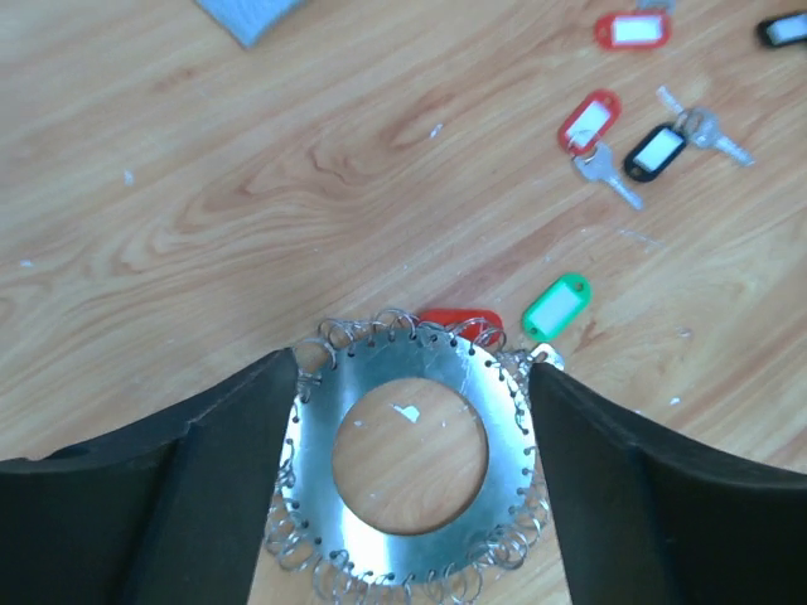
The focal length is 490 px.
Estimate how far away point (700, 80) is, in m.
0.31
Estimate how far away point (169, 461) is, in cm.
7.5
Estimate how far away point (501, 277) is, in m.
0.28
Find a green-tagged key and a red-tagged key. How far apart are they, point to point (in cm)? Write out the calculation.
Green-tagged key: pixel (568, 296), depth ≈ 28.7 cm
Red-tagged key: pixel (598, 112), depth ≈ 29.7 cm
Difference across the image ≈ 11.4 cm
Depth difference = 29.7 - 28.7 = 1.0 cm
Straight-line distance = sqrt(difference across the image^2 + depth difference^2) = sqrt(11.4^2 + 1.0^2) = 11.4 cm
